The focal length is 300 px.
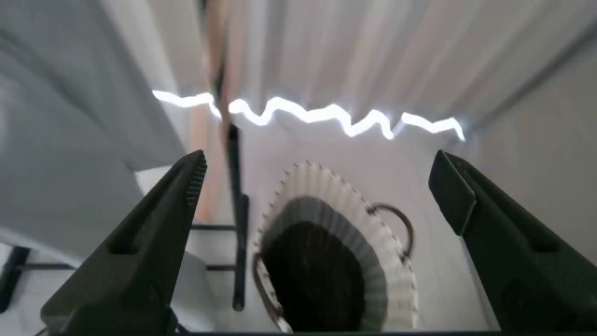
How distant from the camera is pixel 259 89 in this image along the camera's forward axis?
1247 millimetres

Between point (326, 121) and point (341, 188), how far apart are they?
2.207ft

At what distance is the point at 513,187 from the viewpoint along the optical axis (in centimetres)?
108.7

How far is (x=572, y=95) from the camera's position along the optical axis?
0.923m

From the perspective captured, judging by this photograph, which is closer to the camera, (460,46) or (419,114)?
(460,46)

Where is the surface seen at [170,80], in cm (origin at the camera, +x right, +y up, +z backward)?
(-52.3, 35.8, -122.9)

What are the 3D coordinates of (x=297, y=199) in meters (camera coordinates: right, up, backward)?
(0.000, -0.095, -0.903)

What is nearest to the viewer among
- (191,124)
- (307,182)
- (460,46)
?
(307,182)

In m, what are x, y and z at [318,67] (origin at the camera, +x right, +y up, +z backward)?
(0.082, 0.382, -1.145)

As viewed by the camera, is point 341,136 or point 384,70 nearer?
point 384,70

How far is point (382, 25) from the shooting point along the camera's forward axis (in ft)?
3.172

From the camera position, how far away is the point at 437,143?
4.819 ft

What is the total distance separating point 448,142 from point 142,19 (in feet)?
4.616

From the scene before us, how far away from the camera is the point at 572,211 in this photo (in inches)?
34.53

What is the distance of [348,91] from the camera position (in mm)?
1267

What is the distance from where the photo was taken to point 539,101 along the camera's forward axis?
3.381 feet

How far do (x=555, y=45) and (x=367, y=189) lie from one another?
848mm

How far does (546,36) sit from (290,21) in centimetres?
88.4

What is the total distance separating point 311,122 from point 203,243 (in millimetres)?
700

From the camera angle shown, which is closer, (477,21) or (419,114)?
(477,21)

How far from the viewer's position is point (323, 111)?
4.547ft

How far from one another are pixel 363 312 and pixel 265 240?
0.391 metres

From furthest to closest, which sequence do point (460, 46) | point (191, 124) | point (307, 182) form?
point (191, 124)
point (460, 46)
point (307, 182)
